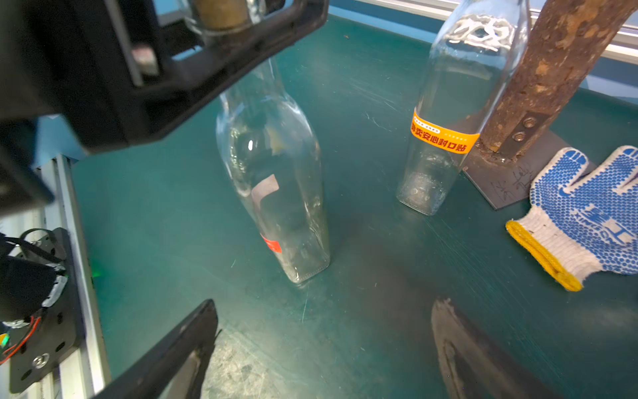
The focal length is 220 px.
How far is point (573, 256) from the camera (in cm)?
23.4
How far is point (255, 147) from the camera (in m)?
0.108
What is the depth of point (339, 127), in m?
0.407
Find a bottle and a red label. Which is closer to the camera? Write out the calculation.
Bottle: at (479, 45), depth ≈ 14.6 cm
Red label: at (273, 244), depth ≈ 17.2 cm
Comparison: 14.6 < 17.2
Closer to the camera: bottle
